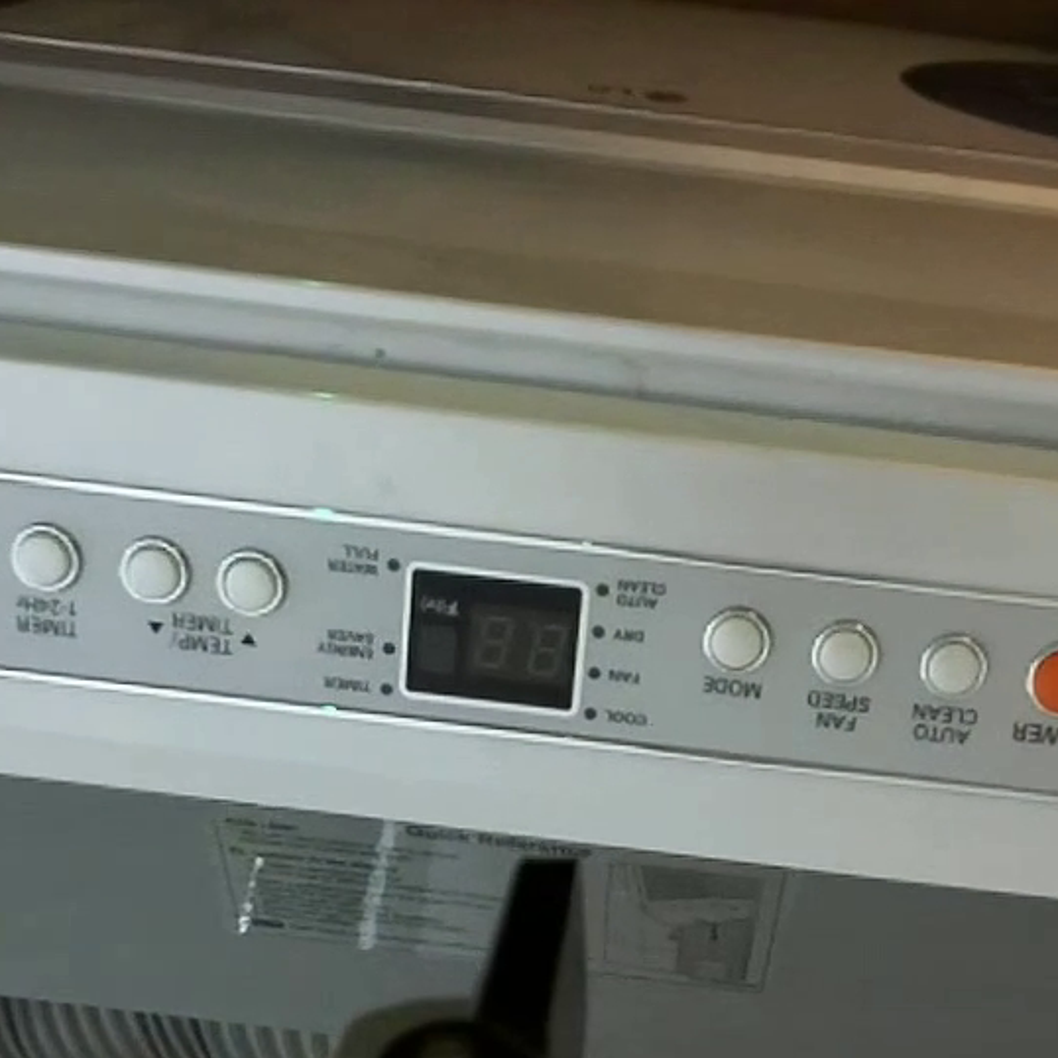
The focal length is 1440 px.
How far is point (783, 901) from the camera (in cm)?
39.6
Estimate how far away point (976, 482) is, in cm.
32.1
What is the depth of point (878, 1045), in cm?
43.9
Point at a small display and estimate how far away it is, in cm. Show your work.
Pixel: (492, 626)
Endpoints: (407, 629), (577, 649)
Apparent size = √((577 - 407)² + (649 - 629)²) = 171 px
True size ≈ 4.0 cm
Depth = focal length × true size / apparent size = 1440 × 4.0 / 171 = 33.7 cm
